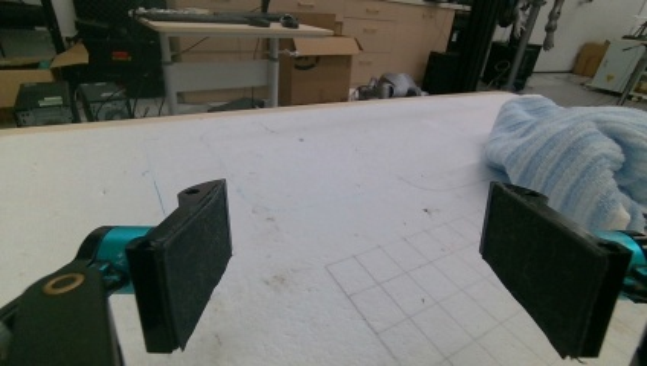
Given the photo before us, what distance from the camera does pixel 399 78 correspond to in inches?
102.35

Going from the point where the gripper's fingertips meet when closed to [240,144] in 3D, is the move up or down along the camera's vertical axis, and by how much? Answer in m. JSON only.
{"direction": "up", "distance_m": 0.046}

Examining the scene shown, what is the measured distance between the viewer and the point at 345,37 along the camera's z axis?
2.464m

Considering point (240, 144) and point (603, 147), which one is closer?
point (603, 147)

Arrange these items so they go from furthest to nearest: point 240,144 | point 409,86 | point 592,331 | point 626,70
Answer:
point 626,70 > point 409,86 > point 240,144 > point 592,331

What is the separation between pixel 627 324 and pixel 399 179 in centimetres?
16.8

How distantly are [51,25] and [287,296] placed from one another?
2.775 m

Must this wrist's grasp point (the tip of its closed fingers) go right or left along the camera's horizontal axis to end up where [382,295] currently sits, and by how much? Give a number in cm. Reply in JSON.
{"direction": "right", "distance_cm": 2.1}

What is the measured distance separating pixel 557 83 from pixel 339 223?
4.734 m

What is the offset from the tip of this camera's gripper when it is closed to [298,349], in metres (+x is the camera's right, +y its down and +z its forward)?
(-0.021, 0.065, 0.029)

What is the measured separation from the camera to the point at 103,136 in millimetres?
315

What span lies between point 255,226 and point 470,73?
152.3 cm

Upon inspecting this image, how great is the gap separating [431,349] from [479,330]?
30 mm

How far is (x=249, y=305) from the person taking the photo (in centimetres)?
16.0

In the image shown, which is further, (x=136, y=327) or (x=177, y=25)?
(x=177, y=25)

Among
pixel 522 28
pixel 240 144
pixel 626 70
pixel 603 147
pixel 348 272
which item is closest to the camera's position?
pixel 348 272

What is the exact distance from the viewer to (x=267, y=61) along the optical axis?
1.970 meters

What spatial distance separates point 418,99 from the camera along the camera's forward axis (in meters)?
0.537

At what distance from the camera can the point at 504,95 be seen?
63.5cm

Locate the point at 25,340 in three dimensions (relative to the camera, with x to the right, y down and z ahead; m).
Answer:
(-0.043, 0.023, 0.048)

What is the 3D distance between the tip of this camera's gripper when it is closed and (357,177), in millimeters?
173

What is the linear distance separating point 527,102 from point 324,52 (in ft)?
7.334

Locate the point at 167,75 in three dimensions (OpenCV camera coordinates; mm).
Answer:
(-788, -542, 1659)

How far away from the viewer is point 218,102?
7.899ft

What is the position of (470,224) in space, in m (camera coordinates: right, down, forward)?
(0.105, 0.030, 0.236)

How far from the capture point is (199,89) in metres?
1.816

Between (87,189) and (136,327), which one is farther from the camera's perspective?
(87,189)
